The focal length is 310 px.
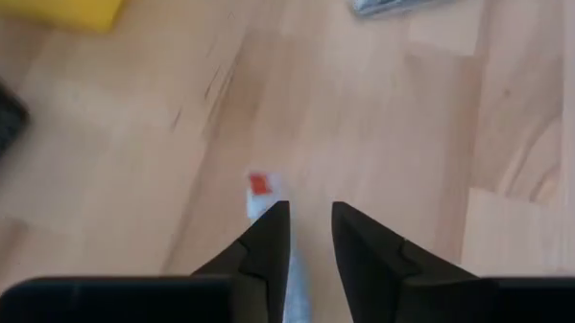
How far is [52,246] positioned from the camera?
0.466 ft

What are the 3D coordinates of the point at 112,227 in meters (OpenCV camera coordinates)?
(-0.083, 0.031, 0.146)

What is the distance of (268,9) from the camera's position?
18.4 cm

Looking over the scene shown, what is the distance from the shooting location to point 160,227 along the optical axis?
14.7 cm

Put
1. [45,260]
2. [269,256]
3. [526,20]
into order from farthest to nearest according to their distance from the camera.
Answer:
1. [526,20]
2. [45,260]
3. [269,256]

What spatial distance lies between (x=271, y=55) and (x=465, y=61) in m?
0.111

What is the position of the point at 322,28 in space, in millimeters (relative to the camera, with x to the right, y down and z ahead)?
(20, -78, 182)

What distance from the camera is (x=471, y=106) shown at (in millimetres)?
171

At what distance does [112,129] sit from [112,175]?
0.98 inches

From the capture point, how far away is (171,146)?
15.8 centimetres

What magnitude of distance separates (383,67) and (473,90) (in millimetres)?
52

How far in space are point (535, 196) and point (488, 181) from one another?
25 millimetres

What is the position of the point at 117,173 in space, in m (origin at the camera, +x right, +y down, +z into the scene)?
(-0.085, 0.006, 0.153)

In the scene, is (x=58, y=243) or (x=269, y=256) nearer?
(x=269, y=256)

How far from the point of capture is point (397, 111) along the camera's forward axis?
169mm

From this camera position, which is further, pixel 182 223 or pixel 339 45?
pixel 339 45

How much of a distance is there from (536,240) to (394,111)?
94 millimetres

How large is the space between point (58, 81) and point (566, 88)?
28.3 centimetres

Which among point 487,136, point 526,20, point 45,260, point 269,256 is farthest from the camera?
point 526,20

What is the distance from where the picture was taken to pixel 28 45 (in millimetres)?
171

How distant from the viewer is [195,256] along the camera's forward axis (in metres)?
0.144

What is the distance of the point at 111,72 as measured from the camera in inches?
6.64
